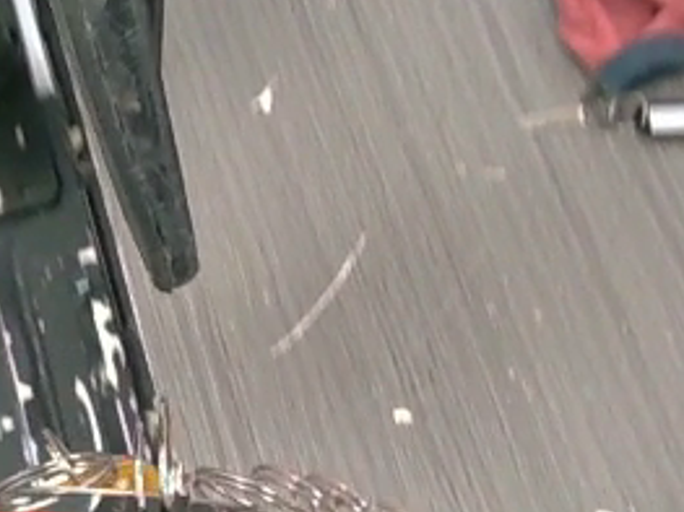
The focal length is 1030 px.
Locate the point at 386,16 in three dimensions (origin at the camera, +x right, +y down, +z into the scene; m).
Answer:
(0.022, -0.129, 0.592)

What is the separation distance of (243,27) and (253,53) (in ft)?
0.059

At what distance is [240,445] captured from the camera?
0.500 meters

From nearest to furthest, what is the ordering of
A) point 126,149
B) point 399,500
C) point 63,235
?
point 126,149 → point 399,500 → point 63,235

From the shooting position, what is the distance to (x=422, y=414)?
20.05 inches

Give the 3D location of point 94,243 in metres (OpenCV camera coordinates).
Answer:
(-0.132, -0.008, 0.541)

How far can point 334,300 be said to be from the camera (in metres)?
0.530

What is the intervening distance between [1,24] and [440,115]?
24.2 cm

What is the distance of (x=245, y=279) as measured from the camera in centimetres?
53.3

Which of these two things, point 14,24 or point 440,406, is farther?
point 14,24

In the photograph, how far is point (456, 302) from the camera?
0.531 m

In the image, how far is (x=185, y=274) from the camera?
0.127 meters

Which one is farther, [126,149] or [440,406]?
[440,406]

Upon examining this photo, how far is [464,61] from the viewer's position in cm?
58.2

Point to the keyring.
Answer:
(328, 510)

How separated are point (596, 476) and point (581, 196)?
0.474 feet

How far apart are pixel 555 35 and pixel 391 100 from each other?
3.68 inches

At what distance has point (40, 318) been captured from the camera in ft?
1.709
